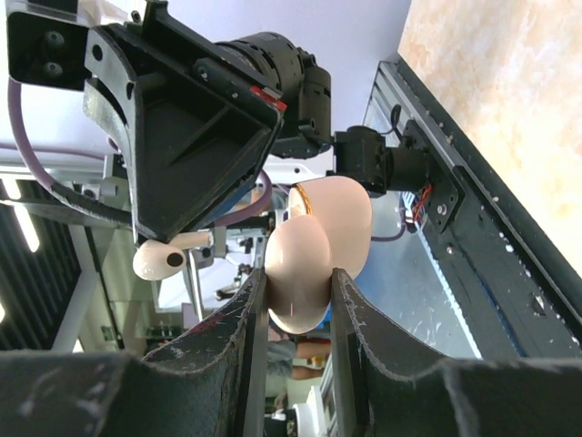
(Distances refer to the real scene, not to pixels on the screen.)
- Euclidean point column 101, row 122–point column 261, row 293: 15.6 centimetres
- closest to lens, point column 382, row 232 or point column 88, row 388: point column 88, row 388
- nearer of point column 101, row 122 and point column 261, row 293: point column 261, row 293
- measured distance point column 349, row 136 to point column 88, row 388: 49.8 centimetres
